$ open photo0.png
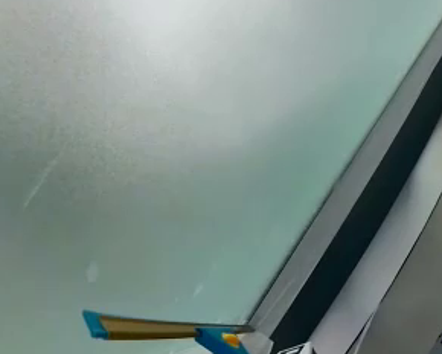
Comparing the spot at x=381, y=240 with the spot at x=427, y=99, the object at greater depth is the spot at x=381, y=240.
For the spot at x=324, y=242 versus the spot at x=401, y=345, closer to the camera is the spot at x=324, y=242.
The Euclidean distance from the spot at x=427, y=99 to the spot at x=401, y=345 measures 49.6 in.
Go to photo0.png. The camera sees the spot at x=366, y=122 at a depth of 15.5 in.
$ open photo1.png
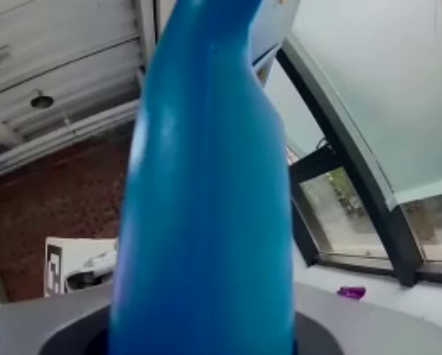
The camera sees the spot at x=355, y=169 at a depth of 40.3 in.
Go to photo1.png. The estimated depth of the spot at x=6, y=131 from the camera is 86.2 in.
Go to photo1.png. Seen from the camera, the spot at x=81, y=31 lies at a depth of 67.1 in.
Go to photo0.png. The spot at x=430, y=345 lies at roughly 25.9 in from the camera.
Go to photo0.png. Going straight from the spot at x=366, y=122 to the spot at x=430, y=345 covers 51.7 in.
